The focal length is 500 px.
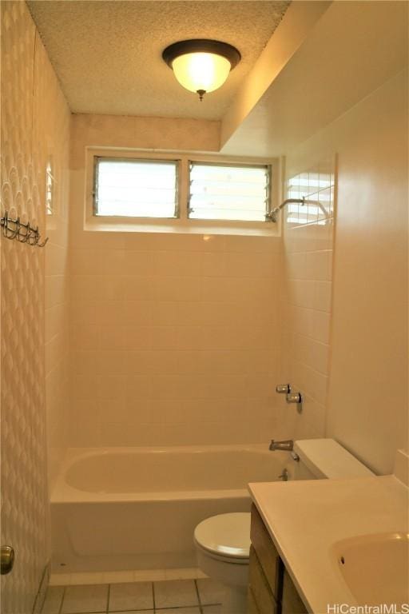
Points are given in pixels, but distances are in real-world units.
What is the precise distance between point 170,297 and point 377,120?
66.1 inches

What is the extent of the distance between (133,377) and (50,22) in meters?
2.03

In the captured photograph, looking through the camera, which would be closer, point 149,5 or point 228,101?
point 149,5

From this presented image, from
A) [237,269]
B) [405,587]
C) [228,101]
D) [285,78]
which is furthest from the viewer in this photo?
[237,269]

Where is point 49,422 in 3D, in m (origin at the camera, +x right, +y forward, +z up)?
(-0.79, 2.54, -0.59)

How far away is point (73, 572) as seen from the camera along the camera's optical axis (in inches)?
102

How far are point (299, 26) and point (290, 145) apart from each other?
128 cm

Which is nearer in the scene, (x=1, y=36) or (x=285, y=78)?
(x=1, y=36)

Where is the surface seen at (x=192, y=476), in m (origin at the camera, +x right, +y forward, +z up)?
(-0.08, 3.22, -1.10)

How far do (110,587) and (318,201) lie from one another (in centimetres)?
226

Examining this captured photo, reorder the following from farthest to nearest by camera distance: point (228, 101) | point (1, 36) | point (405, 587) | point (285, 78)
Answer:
point (228, 101)
point (285, 78)
point (1, 36)
point (405, 587)

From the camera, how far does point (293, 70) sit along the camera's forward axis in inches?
73.4

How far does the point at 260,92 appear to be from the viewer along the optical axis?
85.4 inches

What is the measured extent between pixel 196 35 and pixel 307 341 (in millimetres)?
1615

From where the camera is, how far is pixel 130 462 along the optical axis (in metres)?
3.19

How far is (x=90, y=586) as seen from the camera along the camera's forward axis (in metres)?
2.53

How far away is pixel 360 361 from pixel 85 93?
2.02 meters

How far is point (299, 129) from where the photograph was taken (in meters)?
2.60

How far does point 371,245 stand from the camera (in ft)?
6.65

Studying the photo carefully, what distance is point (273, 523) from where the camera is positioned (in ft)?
4.57

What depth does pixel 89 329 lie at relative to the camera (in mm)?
3184

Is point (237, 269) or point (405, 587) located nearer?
point (405, 587)

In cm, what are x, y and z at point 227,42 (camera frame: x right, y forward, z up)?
(10, 212, 112)
